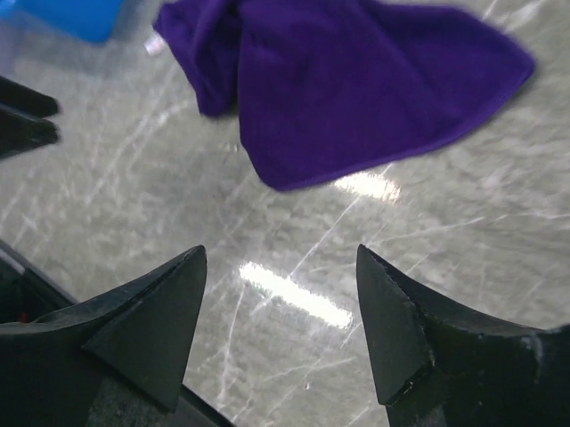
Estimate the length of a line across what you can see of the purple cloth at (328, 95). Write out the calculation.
Actual size ≈ 29.5 cm
Opposite edges: (197, 95), (511, 95)
Size in the image = 511 - 197 = 314 px
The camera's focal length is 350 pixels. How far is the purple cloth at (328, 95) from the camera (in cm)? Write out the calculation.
Distance from the camera = focal length × actual size / size in the image = 350 × 29.5 / 314 = 32.9 cm
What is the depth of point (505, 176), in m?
0.27
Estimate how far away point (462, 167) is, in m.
0.28
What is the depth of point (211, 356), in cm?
35.8
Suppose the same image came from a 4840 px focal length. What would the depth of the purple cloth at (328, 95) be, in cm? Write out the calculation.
Distance from the camera = focal length × actual size / size in the image = 4840 × 29.5 / 314 = 454.7 cm
